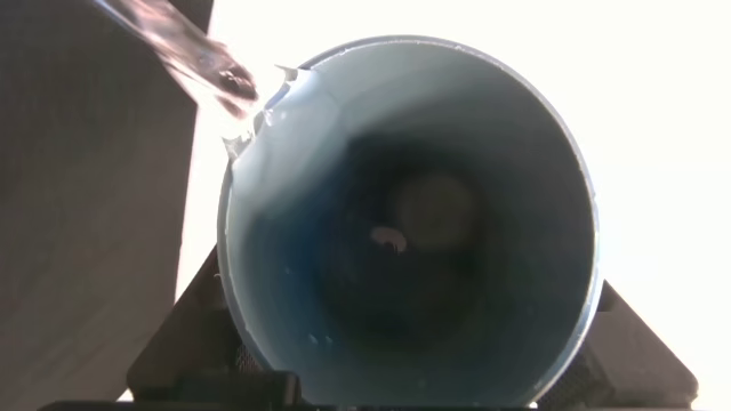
Operator: Which is the more distant of the spot at pixel (x=118, y=298) and the spot at pixel (x=25, y=368)? Tell me briefly.
Robot: The farther one is the spot at pixel (x=118, y=298).
Operator: the depth at the spot at pixel (x=50, y=42)? A rough figure will do. Tell me briefly.
Robot: It's 8 inches away.
Operator: At what distance from the camera does the spot at pixel (x=120, y=323) appear? A rough figure will do. Tell me briefly.
Robot: It's about 17 inches away.
Operator: Checking: how far is the spot at pixel (x=134, y=277) from my camera right now? A rough figure will do. Tell me briefly.
Robot: 16 inches from the camera.
Operator: Could you check if the spot at pixel (x=55, y=169) is closer to the camera than 15 inches? Yes or no?
Robot: yes
Operator: Tell me the distance from the camera to the spot at pixel (x=102, y=336). A rough figure will do. Tell me briefly.
Robot: Looks like 17 inches.
